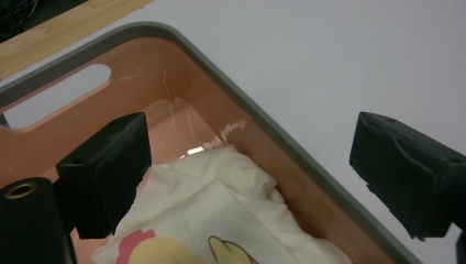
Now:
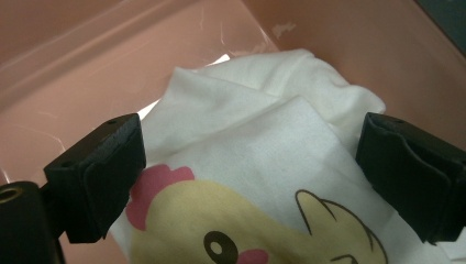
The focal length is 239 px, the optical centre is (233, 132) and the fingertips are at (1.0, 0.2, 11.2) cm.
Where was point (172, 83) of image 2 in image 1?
[150, 175]
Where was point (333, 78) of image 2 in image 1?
[242, 164]
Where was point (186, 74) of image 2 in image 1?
[158, 169]
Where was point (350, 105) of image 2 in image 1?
[252, 181]
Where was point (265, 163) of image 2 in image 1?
[193, 222]
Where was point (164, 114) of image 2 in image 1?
[143, 197]
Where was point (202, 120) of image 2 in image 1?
[165, 199]
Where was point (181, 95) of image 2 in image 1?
[155, 183]
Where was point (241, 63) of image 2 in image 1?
[191, 158]
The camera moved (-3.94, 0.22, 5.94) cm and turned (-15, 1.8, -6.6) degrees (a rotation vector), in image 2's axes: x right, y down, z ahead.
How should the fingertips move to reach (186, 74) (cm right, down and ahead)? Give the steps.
In image 1: (158, 169)
Lens distortion: small
Without the rotation = (158, 169) rotated by (15, -1.8, 6.6) degrees = (150, 97)
Disparity in x = 150 − 186 = -36 px
Pixels from centre = 150 − 233 = -83 px
Depth = (focal length × move right − pixels from centre × move ahead) ÷ disparity = (239 × (-3.94) − (-83) × 5.94) ÷ (-36) = (-941.66 − (-493.02)) ÷ (-36) = -448.64 ÷ (-36) = 12.5 cm
Right of the camera = (x − centre x) × depth ÷ focal length = (186 − 233) × 12.5 ÷ 239 = -2.5 cm
Down from the camera = (y − centre y) × depth ÷ focal length = (74 − 132) × 12.5 ÷ 239 = -3.0 cm
From the fingertips = (right, down, depth) − fingertips = (-2.5, -3.0, 12.5) − (1.0, 0.2, 11.2) = (-3.5, -3.2, 1.3) cm
If I closed now, would that point be between the fingertips? no
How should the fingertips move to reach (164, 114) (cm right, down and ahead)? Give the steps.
In image 1: (143, 197)
Lens distortion: small
Without the rotation = (143, 197) rotated by (15, -1.8, 6.6) degrees = (134, 123)
Disparity in x = 134 − 164 = -30 px
Pixels from centre = 134 − 233 = -99 px
Depth = (focal length × move right − pixels from centre × move ahead) ÷ disparity = (239 × (-3.94) − (-99) × 5.94) ÷ (-30) = (-941.66 − (-588.06)) ÷ (-30) = -353.6 ÷ (-30) = 11.8 cm
Right of the camera = (x − centre x) × depth ÷ focal length = (164 − 233) × 11.8 ÷ 239 = -3.4 cm
Down from the camera = (y − centre y) × depth ÷ focal length = (114 − 132) × 11.8 ÷ 239 = -0.9 cm
From the fingertips = (right, down, depth) − fingertips = (-3.4, -0.9, 11.8) − (1.0, 0.2, 11.2) = (-4.4, -1.1, 0.6) cm
If I closed now, would that point be between the fingertips? maybe
